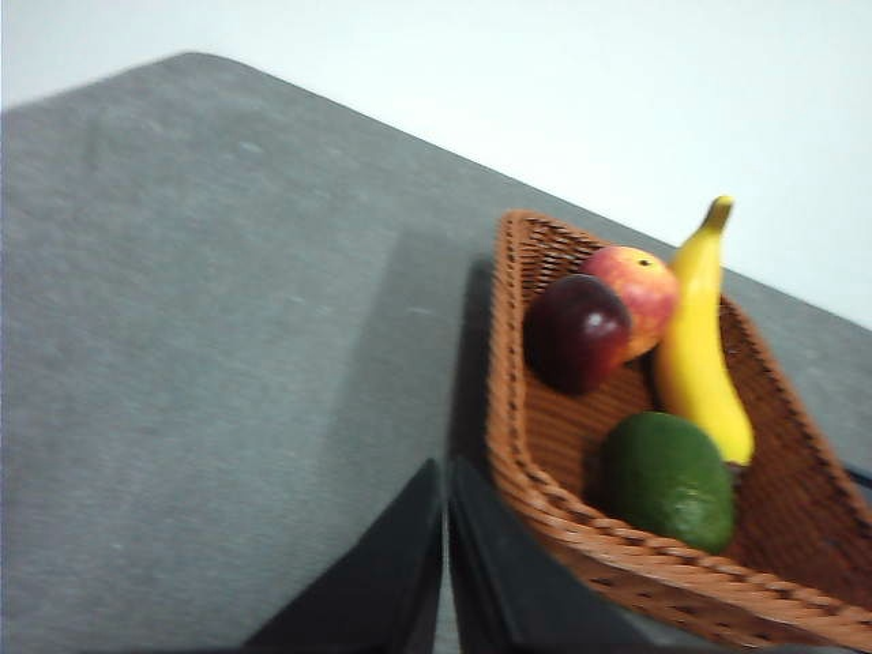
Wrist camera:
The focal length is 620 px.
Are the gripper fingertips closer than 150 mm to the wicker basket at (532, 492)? yes
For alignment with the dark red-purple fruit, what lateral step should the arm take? For the dark red-purple fruit: 71 mm to the right.
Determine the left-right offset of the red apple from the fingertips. 118 mm to the right, roughly.
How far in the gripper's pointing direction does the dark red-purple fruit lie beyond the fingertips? Approximately 216 mm.
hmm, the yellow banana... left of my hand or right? right
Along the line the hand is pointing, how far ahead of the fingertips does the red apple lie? Estimated 264 mm.
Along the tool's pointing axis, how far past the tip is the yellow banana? 257 mm.
